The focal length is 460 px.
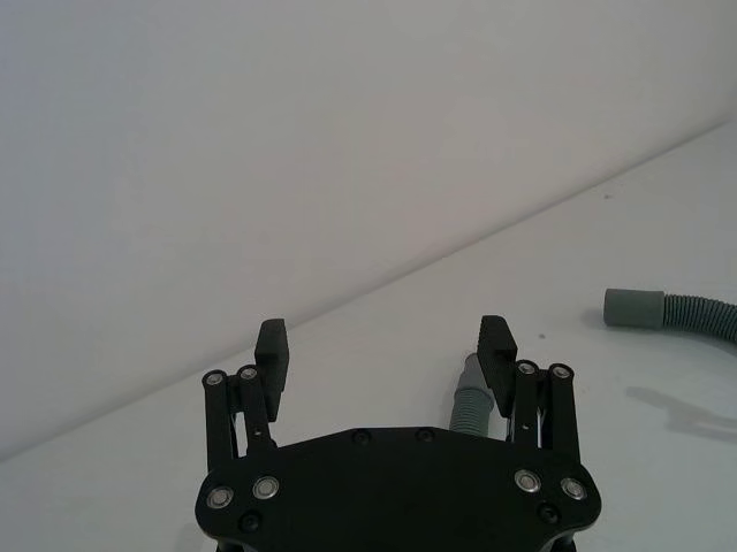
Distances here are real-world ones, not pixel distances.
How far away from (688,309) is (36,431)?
0.48 metres

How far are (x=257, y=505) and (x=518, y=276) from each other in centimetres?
34.1

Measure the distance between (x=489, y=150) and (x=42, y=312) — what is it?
415 mm

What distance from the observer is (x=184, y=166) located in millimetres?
312

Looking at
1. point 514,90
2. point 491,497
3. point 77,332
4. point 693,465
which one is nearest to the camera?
point 491,497

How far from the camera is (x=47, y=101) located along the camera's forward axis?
264mm

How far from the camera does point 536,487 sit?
0.315 feet

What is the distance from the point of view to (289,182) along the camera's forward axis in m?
0.35

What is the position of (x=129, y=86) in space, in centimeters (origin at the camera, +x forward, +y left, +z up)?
(27.9, 14.8, 11.9)

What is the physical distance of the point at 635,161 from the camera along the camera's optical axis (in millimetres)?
594

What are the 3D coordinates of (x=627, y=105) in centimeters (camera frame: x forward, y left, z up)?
(54.6, -31.6, 21.0)

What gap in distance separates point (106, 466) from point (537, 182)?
49.1 cm

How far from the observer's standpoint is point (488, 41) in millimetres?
407

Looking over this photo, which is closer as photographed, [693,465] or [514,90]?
[693,465]

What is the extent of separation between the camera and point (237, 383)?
0.14m

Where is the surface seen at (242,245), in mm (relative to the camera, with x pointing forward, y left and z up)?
(353, 97, 25)

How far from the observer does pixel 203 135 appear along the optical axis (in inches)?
12.17

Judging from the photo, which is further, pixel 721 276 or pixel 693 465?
pixel 721 276

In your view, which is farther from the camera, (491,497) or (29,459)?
(29,459)

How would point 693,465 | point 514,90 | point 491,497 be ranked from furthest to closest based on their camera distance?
point 514,90 → point 693,465 → point 491,497

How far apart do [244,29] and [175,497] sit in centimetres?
29.3

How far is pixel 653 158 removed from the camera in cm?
60.0

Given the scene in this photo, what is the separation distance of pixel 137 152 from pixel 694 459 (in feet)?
1.23
